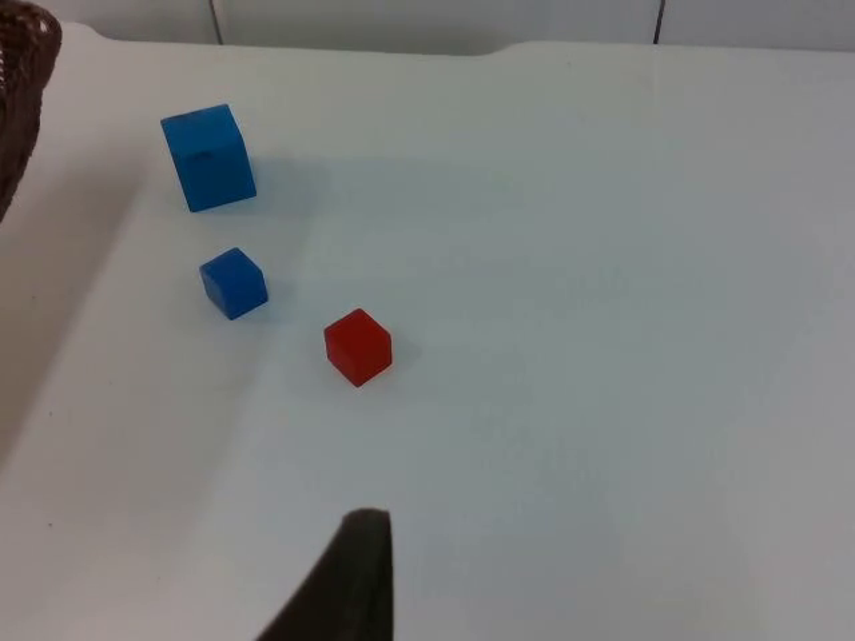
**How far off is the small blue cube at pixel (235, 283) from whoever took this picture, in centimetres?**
Around 51.1 centimetres

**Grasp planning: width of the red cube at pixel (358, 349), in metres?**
Around 0.039 metres

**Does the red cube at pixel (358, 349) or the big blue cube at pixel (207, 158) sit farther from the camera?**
The big blue cube

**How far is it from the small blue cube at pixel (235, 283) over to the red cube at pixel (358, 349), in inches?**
Around 3.8 inches

